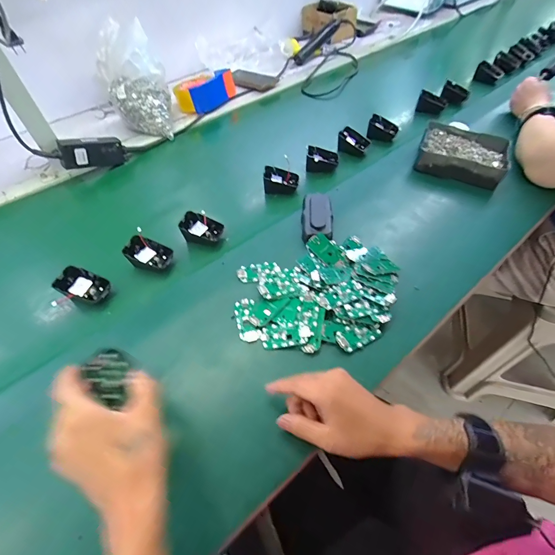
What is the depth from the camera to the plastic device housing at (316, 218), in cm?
53.8
